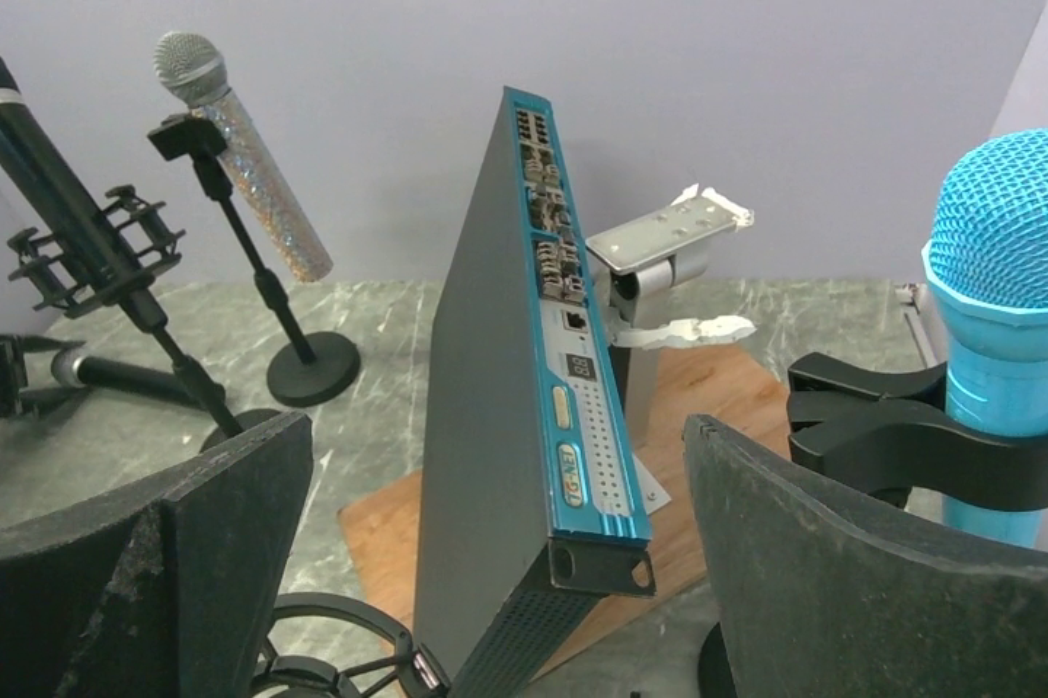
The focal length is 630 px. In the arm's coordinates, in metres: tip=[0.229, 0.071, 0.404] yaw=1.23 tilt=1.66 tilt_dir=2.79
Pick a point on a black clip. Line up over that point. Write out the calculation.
Black clip: at (876, 436)
Where the gripper would land: below the image
Gap right in the image ≈ 0.123 m
Gap up in the image ≈ 0.044 m
Image right, in the arm's axes = (cos(yaw), sin(yaw)) = (cos(1.23), sin(1.23)) = (0.334, 0.942)
Image up, in the arm's axes = (-sin(yaw), cos(yaw)) = (-0.942, 0.334)
Move = gap right · image right + gap up · image up = 0.123 · (0.334, 0.942) + 0.044 · (-0.942, 0.334) = (0.000, 0.131) m
Goal = tip + move = (0.229, 0.071) + (0.000, 0.131) = (0.229, 0.202) m
Length of the move = √(0.000² + 0.131²) = 0.131 m
Lined up to begin with (within 0.02 m)? 0.131 ≥ 0.02, so no
